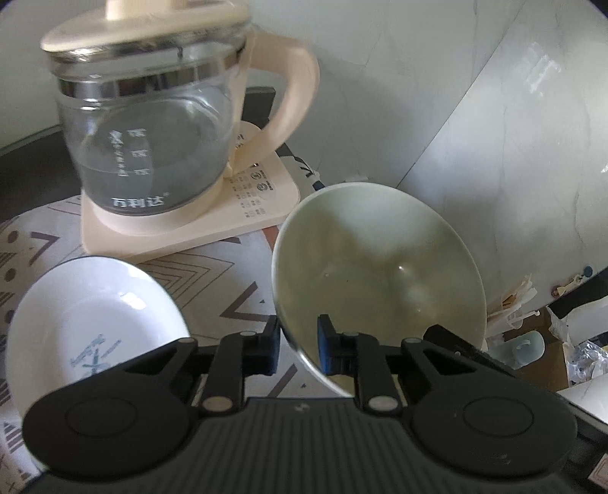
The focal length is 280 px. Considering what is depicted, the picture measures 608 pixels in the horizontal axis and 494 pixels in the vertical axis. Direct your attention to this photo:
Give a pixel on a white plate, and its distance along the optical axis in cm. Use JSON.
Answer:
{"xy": [91, 315], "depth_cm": 18.8}

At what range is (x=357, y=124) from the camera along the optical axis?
54.1 cm

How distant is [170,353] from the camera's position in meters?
0.08

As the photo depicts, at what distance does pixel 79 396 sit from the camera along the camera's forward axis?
0.05 meters

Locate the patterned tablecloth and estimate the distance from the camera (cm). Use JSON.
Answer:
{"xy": [213, 274], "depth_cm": 24.8}

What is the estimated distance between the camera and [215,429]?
0.05m

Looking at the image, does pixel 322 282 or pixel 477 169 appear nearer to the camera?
pixel 322 282

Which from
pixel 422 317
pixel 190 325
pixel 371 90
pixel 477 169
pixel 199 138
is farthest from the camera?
pixel 477 169

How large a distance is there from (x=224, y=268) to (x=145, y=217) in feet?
0.28

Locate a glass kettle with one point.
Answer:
[151,125]

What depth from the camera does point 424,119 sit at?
61.9cm

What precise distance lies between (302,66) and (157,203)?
149mm

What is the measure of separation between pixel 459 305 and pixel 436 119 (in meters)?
0.66

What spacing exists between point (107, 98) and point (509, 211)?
81.2 centimetres

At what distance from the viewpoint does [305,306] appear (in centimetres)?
18.5

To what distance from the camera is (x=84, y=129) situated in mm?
129

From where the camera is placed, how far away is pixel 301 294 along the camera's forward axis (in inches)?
7.28

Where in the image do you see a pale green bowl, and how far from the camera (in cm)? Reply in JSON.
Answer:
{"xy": [380, 274], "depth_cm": 21.8}

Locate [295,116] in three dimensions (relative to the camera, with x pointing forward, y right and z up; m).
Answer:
(0.223, -0.004, 0.118)

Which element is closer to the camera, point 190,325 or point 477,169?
point 190,325

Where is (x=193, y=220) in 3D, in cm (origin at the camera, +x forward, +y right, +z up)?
(24.2, -9.5, 3.0)
